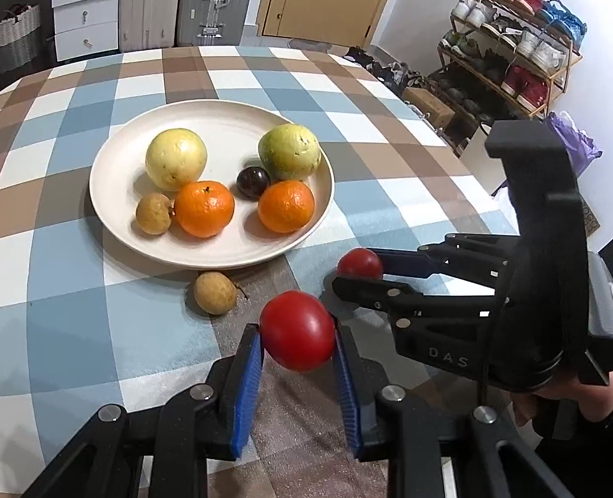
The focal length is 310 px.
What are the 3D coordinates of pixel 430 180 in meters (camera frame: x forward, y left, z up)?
(0.351, -0.153, 0.084)

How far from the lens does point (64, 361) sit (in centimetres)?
13.5

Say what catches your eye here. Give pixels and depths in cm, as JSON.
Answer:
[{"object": "red tomato", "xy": [299, 328], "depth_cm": 11.1}, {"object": "cream plate", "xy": [206, 255], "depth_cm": 20.3}, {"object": "loose longan", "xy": [215, 292], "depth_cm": 16.9}]

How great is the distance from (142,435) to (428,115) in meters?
1.667

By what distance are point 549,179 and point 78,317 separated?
25.3cm

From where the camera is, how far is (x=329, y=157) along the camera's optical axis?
1.034ft

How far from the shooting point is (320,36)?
2209mm

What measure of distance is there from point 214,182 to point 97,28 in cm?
174.3

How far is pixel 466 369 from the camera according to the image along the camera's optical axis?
12.2 centimetres

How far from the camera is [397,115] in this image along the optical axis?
1.456 ft

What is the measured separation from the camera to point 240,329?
0.605ft

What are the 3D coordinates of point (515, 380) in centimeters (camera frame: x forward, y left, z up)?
(10.8, -9.7, -5.9)

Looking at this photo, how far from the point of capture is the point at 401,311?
16.1cm

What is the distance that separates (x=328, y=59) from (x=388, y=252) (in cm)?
49.3

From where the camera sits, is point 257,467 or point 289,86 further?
point 289,86

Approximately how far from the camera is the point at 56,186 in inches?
7.95

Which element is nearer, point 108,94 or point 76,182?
point 76,182
